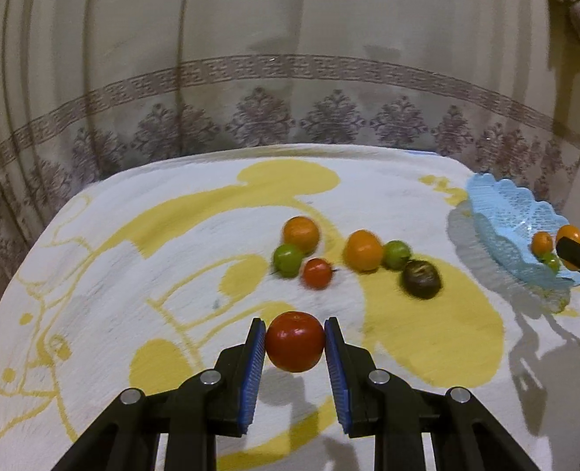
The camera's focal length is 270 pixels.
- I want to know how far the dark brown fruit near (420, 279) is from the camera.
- That's 22.1cm.
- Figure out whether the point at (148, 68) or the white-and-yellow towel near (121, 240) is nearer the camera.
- The white-and-yellow towel near (121, 240), I think.
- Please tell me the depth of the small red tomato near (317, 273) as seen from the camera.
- It's 23.2cm away.
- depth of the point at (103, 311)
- I'd estimate 20.5cm.
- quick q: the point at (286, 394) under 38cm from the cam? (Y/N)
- Y
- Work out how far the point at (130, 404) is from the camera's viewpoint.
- Close to 5.5cm.
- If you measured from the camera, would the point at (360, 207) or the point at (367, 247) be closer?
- Pretty sure it's the point at (367, 247).
